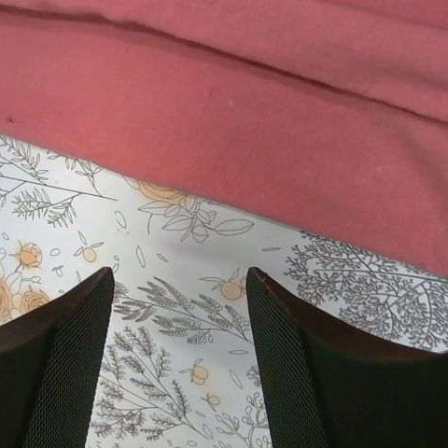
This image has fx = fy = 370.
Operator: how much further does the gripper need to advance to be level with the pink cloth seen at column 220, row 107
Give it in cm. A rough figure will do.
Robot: 8 cm.
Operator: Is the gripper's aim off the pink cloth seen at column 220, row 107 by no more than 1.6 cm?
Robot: No.
